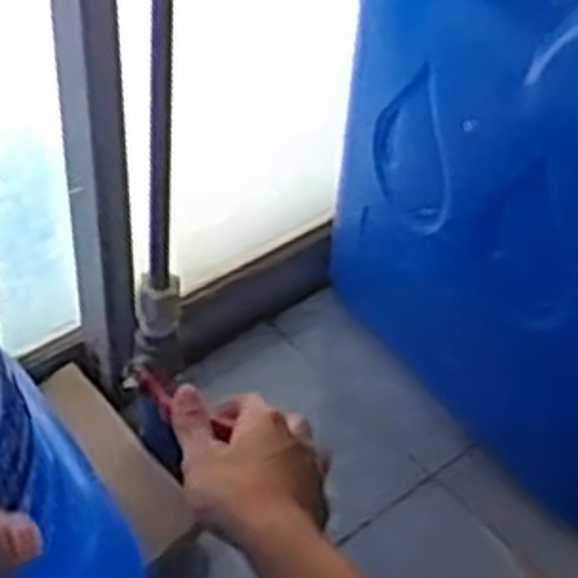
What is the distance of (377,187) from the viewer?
891 mm

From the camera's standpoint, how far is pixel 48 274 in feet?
2.91

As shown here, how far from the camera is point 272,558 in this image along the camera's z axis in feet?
2.05

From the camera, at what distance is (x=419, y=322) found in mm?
921

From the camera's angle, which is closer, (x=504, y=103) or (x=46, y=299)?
(x=504, y=103)

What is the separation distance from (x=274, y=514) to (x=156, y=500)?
22.1cm

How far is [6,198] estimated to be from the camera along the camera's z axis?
2.630 ft

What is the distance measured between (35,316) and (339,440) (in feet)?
0.88

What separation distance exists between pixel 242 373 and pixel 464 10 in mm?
420

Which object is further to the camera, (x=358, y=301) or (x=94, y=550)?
(x=358, y=301)

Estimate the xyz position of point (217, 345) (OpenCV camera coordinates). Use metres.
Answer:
(-0.063, 0.049, 1.057)

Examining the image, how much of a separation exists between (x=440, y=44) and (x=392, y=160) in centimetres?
12.6

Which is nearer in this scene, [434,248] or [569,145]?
[569,145]

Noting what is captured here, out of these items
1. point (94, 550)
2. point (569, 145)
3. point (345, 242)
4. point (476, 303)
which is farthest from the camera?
point (345, 242)

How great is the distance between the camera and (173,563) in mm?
838

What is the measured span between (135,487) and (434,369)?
253 millimetres

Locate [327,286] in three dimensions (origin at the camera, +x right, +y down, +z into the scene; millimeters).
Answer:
(35, -3, 1053)

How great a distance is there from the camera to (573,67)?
678 millimetres

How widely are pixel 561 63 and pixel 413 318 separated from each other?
0.30 meters

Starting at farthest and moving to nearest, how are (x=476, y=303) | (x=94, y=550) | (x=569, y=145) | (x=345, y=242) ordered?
(x=345, y=242) > (x=476, y=303) > (x=569, y=145) > (x=94, y=550)

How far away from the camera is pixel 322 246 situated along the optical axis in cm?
103.3

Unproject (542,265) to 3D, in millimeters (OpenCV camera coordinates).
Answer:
(163, -15, 744)

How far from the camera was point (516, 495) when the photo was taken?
89.2cm
